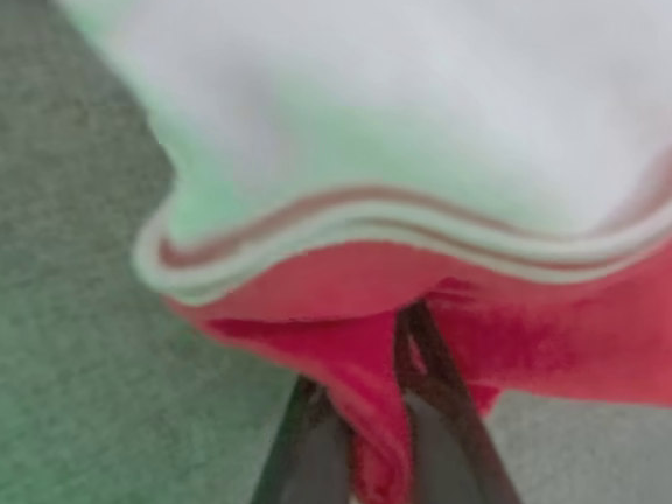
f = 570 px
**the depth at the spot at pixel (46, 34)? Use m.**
0.072 m

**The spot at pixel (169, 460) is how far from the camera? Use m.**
0.096 m

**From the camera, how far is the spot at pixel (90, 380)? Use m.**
0.086 m

